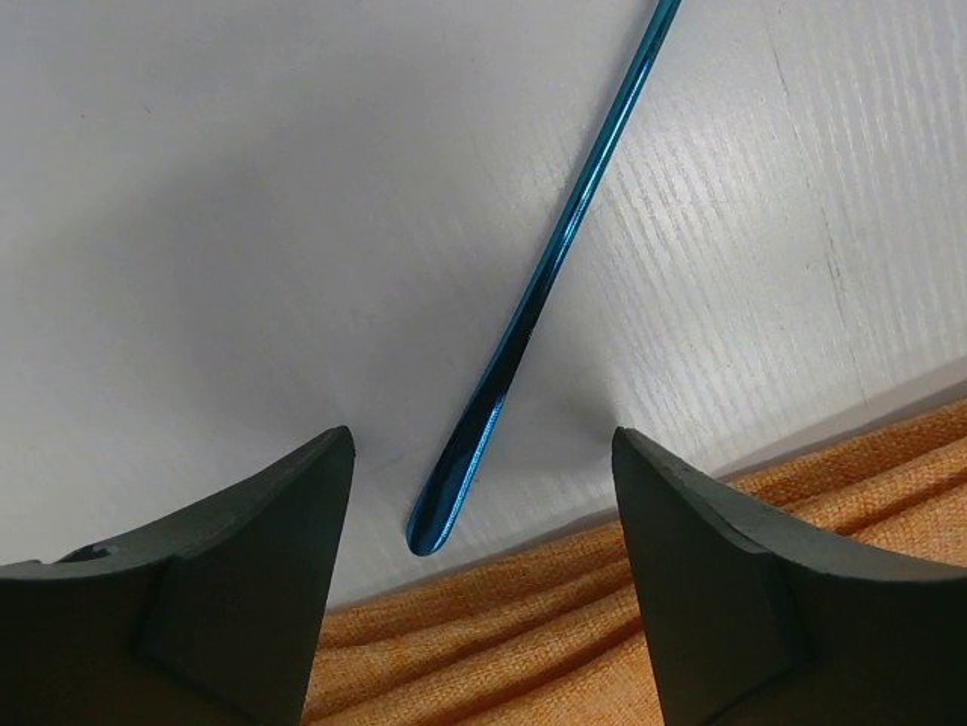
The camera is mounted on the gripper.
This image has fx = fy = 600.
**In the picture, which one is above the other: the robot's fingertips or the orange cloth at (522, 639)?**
In the picture, the robot's fingertips are above the orange cloth at (522, 639).

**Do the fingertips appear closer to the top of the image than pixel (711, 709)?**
Yes.

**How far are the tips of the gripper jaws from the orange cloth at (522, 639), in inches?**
The orange cloth at (522, 639) lies roughly 2.1 inches from the fingertips.

